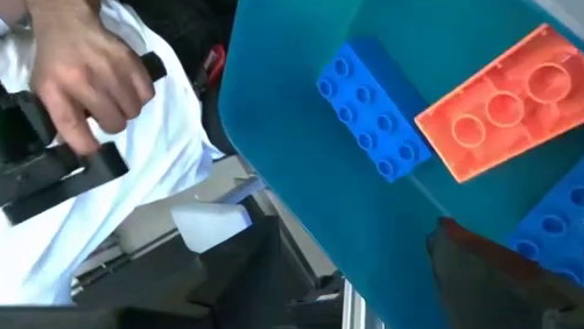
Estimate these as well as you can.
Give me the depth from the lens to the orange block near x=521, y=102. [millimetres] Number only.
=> 125
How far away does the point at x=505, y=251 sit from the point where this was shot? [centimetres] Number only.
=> 7.7
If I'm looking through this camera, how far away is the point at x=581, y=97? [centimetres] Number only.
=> 11.3
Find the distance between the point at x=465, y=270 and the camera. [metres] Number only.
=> 0.081
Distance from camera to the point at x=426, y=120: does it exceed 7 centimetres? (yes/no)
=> Yes.
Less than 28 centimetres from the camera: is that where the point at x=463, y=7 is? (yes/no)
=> Yes.
